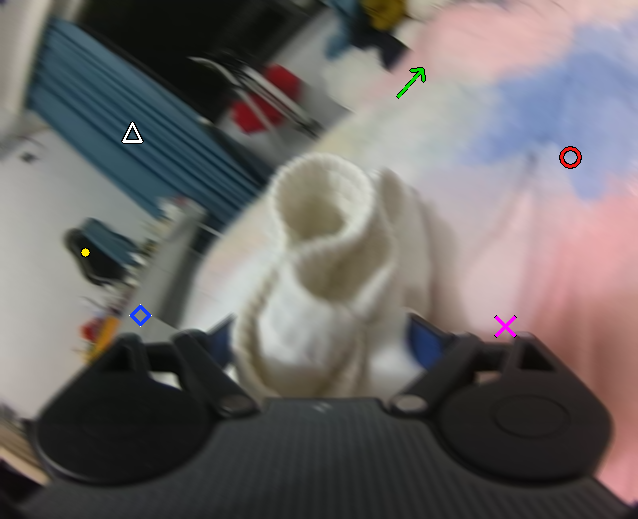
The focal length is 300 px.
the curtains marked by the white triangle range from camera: 161 centimeters
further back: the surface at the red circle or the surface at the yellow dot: the surface at the yellow dot
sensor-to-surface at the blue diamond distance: 126 centimeters
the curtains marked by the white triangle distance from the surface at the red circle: 222 centimeters
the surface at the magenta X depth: 17 centimeters
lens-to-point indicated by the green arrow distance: 40 centimeters
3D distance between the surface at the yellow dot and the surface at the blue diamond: 75 centimeters
